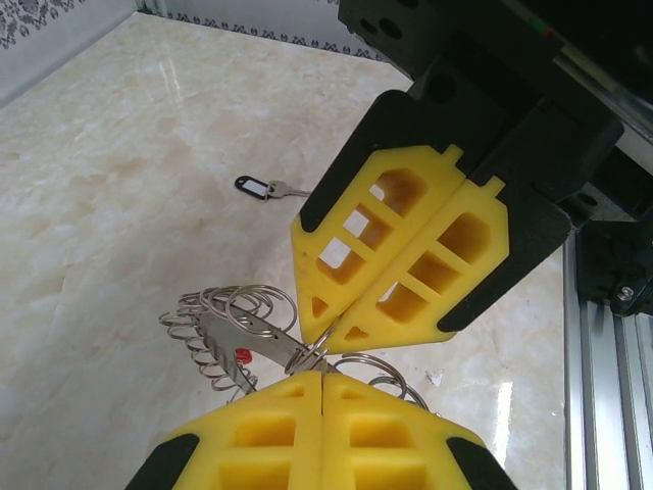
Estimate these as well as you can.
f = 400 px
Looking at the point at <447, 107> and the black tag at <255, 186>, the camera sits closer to the point at <447, 107>.
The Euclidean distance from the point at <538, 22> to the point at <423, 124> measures 0.029 m.
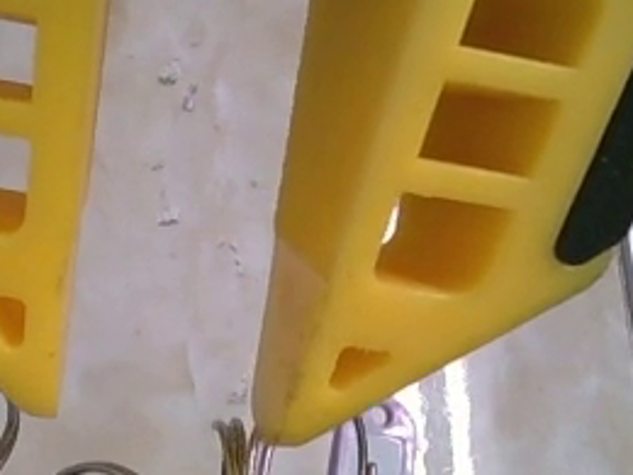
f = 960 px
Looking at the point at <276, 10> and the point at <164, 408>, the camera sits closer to the point at <164, 408>.
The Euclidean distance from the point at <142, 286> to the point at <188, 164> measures 0.041 m.
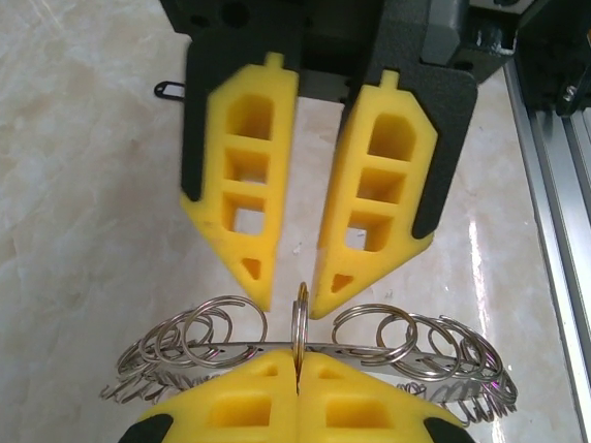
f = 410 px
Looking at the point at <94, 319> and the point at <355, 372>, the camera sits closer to the point at <355, 372>.
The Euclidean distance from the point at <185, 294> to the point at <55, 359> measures 0.109 m.
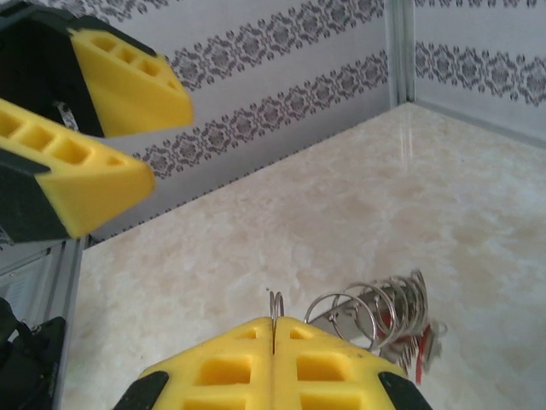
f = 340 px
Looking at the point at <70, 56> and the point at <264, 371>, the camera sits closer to the point at <264, 371>.
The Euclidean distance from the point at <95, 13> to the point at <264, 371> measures 0.597 m.
